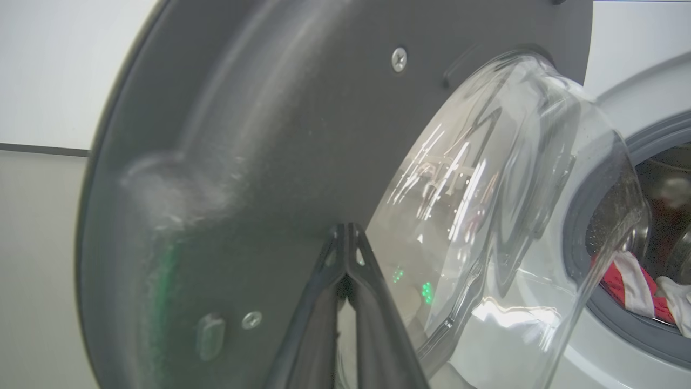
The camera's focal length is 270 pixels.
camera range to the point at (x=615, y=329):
35.2 cm
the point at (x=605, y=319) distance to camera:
36.0 cm
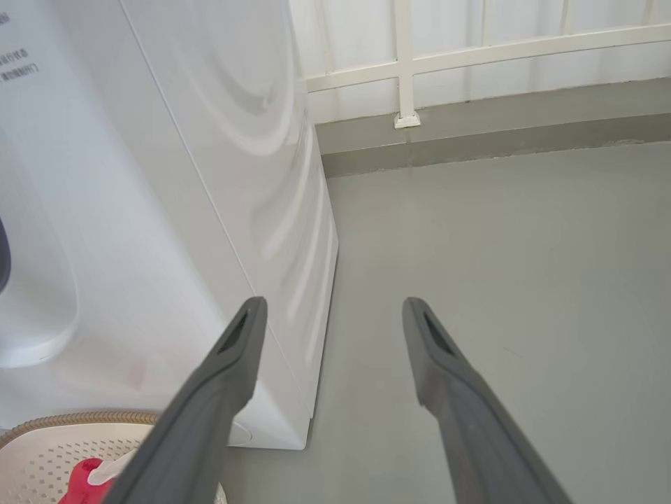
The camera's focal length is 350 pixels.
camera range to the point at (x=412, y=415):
45.2 cm
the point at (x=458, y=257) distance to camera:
66.0 cm
